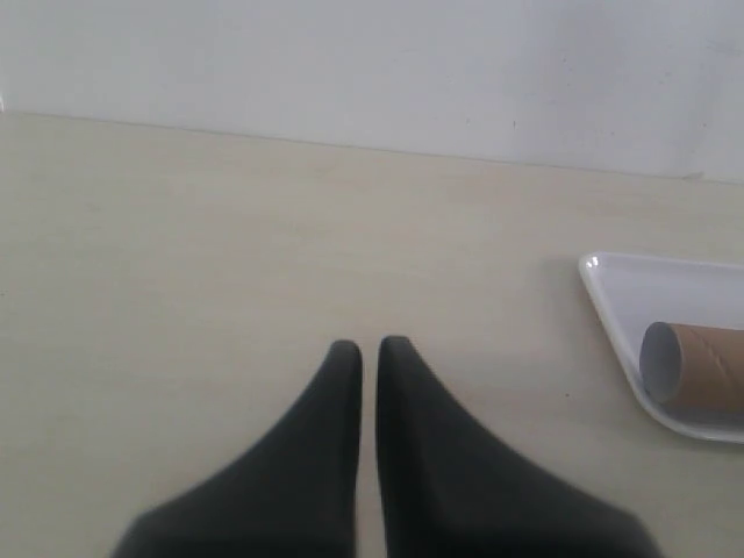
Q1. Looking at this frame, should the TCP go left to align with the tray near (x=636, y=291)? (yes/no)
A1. no

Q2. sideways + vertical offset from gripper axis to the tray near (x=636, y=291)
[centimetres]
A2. 21.6 centimetres to the right and 12.2 centimetres down

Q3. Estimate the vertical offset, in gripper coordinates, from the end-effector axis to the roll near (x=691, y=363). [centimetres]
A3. 10.7 centimetres down

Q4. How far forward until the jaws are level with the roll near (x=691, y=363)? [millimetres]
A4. 192 millimetres

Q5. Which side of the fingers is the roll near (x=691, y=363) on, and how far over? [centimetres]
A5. 18.6 centimetres to the right

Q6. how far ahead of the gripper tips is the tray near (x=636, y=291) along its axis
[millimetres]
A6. 330 millimetres

